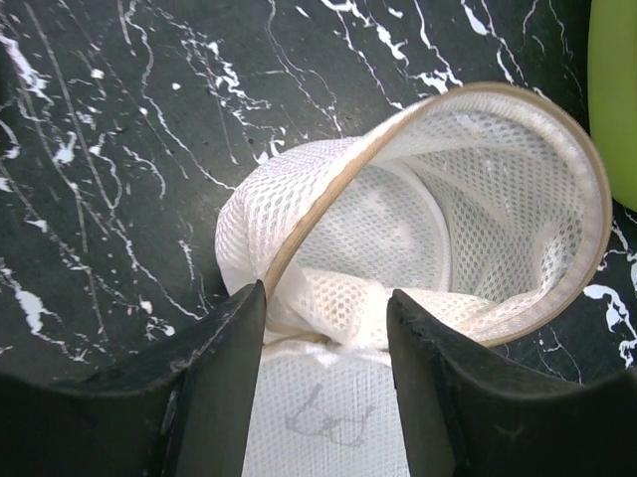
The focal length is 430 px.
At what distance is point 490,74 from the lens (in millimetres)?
325

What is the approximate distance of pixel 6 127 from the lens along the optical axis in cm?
26.9

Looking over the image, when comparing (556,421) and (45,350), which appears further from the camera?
(45,350)

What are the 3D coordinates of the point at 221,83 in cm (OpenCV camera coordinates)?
(-6.5, -10.4, 29.1)

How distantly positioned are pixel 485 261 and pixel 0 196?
0.305 m

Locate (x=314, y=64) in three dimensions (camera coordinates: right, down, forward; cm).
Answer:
(-0.3, -12.2, 30.2)

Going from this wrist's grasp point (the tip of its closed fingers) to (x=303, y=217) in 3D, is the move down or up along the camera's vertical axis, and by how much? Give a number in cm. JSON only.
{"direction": "up", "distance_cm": 2.8}

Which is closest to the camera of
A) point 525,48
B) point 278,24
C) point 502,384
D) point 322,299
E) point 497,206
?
point 502,384

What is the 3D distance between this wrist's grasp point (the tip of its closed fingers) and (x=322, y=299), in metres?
0.064

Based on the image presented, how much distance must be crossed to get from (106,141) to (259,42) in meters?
0.121

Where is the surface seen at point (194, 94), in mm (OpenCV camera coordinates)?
(-82, -96, 288)

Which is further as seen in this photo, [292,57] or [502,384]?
[292,57]

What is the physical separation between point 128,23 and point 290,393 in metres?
0.260

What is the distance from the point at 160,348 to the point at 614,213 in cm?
37.7

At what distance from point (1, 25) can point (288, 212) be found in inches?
9.59

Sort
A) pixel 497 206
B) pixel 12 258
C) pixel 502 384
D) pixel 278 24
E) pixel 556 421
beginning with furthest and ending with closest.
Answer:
pixel 278 24
pixel 12 258
pixel 497 206
pixel 502 384
pixel 556 421

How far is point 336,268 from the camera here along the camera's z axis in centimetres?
30.4

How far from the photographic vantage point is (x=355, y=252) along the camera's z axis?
0.306 m

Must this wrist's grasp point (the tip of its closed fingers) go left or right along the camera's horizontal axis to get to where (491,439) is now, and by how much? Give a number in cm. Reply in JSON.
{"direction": "right", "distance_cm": 1.9}

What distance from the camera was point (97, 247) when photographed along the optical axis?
0.277m

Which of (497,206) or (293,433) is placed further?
(293,433)

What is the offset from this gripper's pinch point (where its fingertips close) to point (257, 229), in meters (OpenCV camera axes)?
(-0.027, -0.024, 0.031)

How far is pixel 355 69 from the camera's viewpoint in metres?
0.307

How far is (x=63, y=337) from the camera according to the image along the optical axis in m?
0.273

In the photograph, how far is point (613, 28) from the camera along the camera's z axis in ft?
0.961

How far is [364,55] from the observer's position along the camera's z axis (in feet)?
1.011

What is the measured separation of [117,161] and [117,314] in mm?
99
